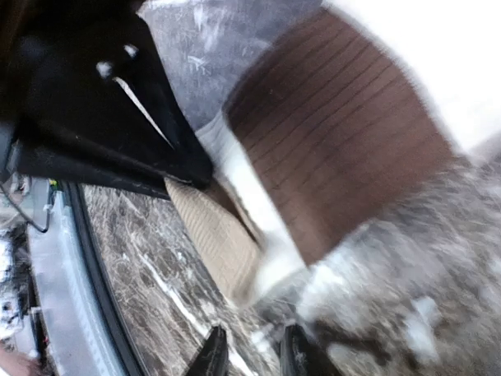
So is the ribbed cream fabric at (229,252) left of the fingers, or right of them? Left
Estimate the camera's range to the ribbed cream fabric at (229,252). Answer in mm. 107 millimetres
